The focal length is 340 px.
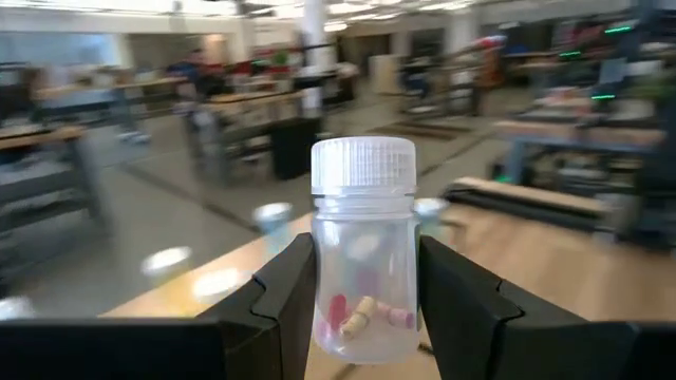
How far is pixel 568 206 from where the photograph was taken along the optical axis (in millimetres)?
724

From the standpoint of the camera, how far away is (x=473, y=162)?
12.196 feet

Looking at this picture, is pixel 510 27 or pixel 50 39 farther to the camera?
pixel 510 27

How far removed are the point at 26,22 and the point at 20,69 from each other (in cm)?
214.5

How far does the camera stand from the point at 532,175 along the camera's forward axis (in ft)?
6.705

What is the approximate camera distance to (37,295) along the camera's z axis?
202.1 centimetres

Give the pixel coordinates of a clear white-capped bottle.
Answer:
(364, 253)

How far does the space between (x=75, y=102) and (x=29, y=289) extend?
3.368m

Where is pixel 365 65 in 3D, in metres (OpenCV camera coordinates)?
(0.437, -2.148, 5.780)

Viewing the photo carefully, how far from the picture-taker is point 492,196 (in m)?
0.800

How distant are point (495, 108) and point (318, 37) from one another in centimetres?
300.8

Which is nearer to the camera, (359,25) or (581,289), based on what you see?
(581,289)

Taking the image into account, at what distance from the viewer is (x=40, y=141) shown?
2344mm

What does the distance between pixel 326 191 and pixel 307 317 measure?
0.035 meters

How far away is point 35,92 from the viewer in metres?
2.759

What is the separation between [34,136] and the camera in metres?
2.314

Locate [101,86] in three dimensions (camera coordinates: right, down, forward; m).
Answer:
(-3.255, -1.461, 4.626)

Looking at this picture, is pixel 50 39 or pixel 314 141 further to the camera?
pixel 50 39
